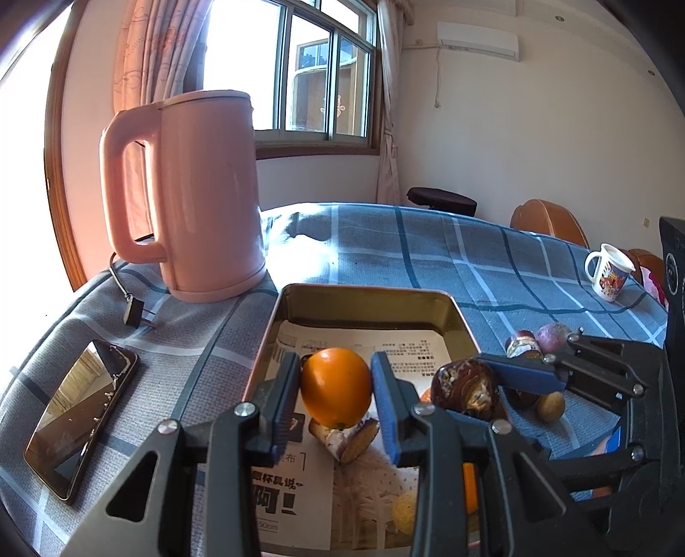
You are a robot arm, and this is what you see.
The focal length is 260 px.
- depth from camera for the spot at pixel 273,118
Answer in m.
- 1.16 metres.
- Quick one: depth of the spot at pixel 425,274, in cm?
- 34 centimetres.
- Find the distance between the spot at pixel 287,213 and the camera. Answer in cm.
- 39 centimetres.
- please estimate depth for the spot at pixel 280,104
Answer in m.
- 1.11 metres.
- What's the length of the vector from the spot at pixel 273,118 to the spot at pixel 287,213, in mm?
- 1147 millimetres.
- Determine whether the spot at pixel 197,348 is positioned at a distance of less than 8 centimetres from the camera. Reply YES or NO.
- NO.
